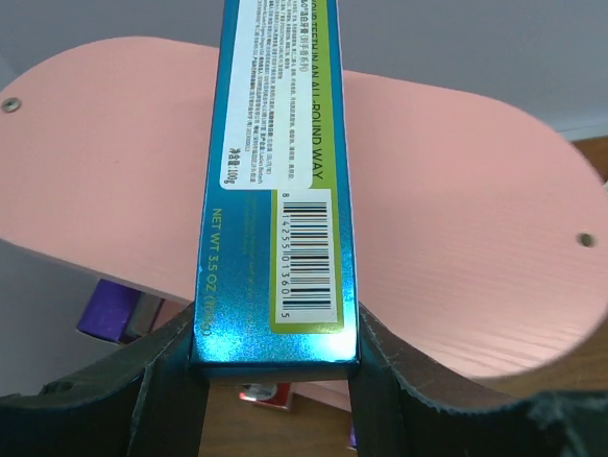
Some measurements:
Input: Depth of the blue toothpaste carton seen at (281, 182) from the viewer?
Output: Looking through the camera, the blue toothpaste carton seen at (281, 182) is about 12.9 cm away.
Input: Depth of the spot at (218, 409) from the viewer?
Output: Looking through the camera, the spot at (218, 409) is about 51.2 cm away.
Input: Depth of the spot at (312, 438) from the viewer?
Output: Looking through the camera, the spot at (312, 438) is about 49.0 cm away.
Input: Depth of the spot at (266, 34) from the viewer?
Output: Looking through the camera, the spot at (266, 34) is about 15.7 cm away.
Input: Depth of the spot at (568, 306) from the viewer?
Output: Looking through the camera, the spot at (568, 306) is about 19.1 cm away.
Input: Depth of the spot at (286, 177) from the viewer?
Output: Looking through the camera, the spot at (286, 177) is about 13.0 cm away.
